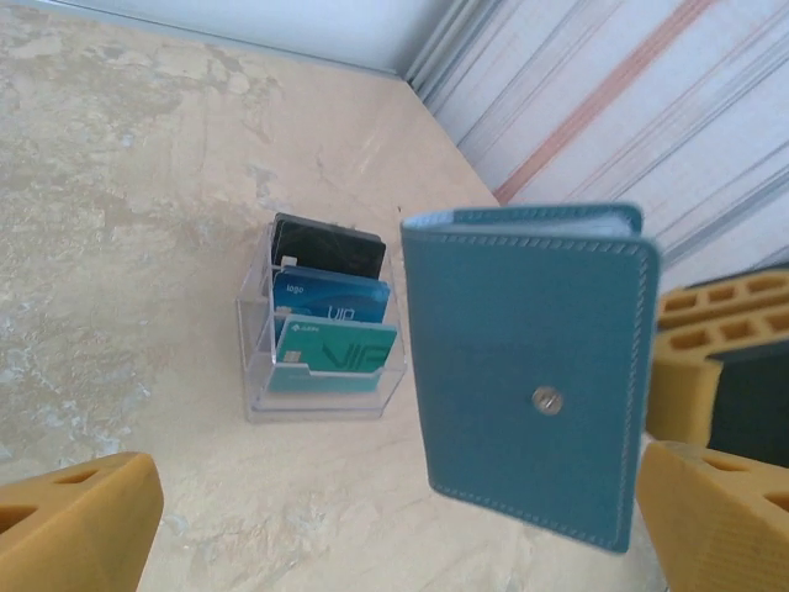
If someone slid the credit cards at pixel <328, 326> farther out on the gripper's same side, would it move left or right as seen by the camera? left
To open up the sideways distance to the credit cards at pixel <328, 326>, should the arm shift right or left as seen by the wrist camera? right
